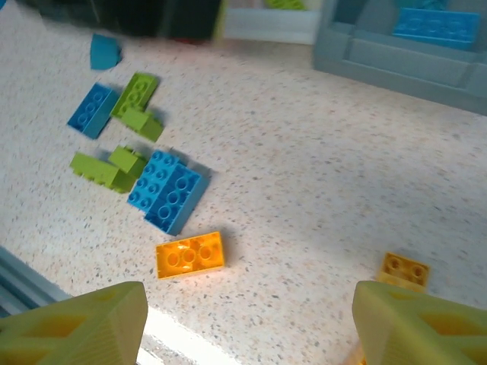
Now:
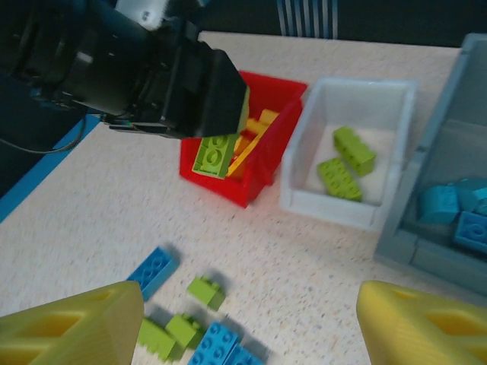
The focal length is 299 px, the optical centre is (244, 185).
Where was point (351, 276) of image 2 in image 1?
[293, 95]
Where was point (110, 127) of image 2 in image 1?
out of view
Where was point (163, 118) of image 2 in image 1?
moved
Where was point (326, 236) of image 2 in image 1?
[270, 62]
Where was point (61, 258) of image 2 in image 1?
[4, 124]
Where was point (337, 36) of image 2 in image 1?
out of view
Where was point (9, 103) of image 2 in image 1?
out of view
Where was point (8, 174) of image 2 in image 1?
out of view
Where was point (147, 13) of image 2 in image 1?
out of view
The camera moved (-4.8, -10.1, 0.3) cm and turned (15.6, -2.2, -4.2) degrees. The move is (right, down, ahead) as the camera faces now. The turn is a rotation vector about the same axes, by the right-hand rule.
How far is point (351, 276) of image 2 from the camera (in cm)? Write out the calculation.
In image 1: (293, 95)
Lens distortion: small
Without the rotation = (293, 95) rotated by (-15.6, 2.2, 4.2) degrees = (306, 183)
Disparity in y = 183 − 276 = -93 px
Pixels from centre = 183 − 185 = -2 px
Depth = (focal length × move down − pixels from centre × move ahead) / disparity = (299 × (-10.1) − (-2) × 0.3) / (-93) = (-3019.9 − (-0.6)) / (-93) = -3019.3 / (-93) = 32.5 cm
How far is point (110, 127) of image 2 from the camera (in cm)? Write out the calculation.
In image 1: out of view, so can't triangulate
Estimated depth ≈ 20.7 cm
